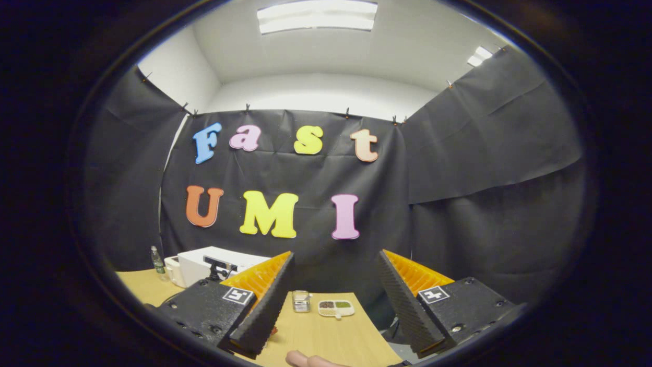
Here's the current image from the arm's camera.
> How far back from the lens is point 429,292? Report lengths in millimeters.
~60 mm
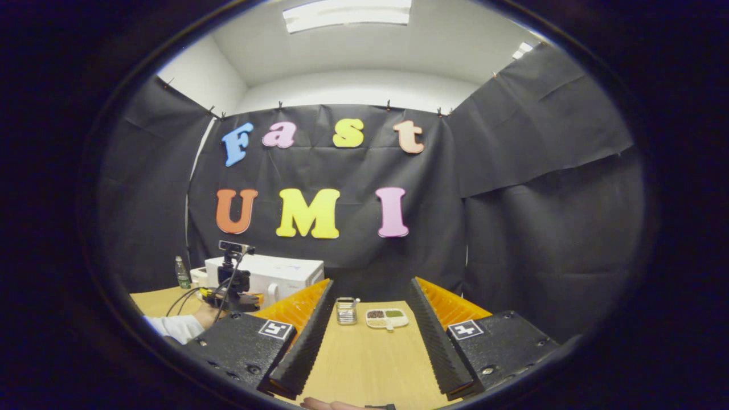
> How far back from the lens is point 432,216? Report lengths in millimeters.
~1027 mm
